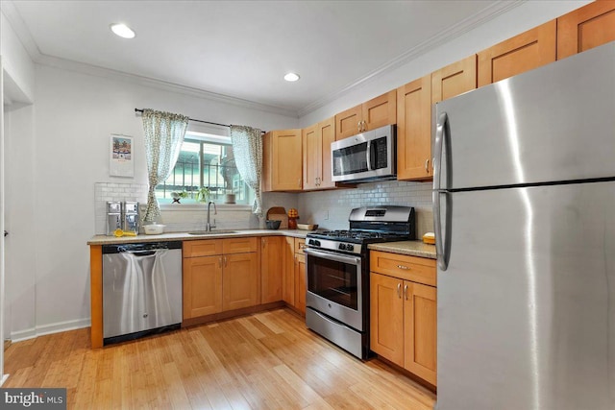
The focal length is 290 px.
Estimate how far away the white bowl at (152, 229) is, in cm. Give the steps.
Opposite edges: (142, 226), (165, 226)
Real size ≈ 24.4 cm
Size in the image = 165 − 142 = 23 px
Distance from the camera = focal length × real size ÷ size in the image = 290 × 24.4 ÷ 23 = 307.7 cm
